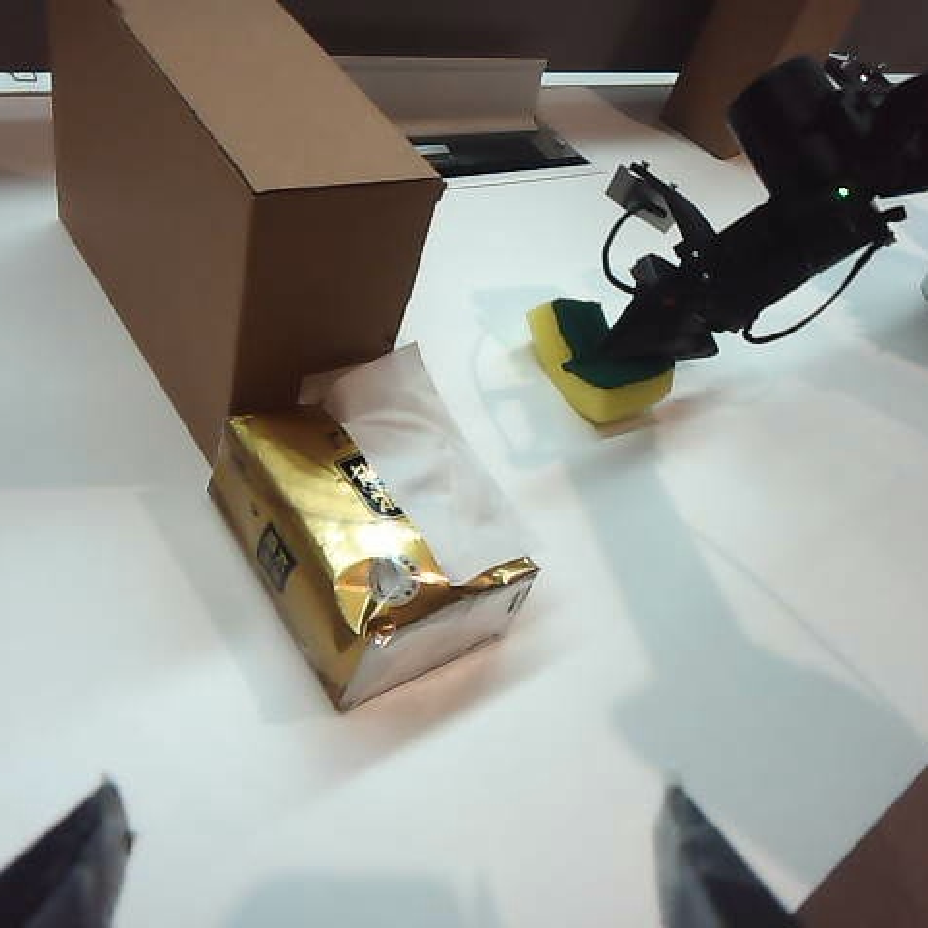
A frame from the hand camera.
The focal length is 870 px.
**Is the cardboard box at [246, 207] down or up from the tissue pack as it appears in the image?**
up

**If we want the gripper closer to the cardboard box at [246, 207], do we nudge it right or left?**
left

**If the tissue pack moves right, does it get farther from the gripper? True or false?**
false

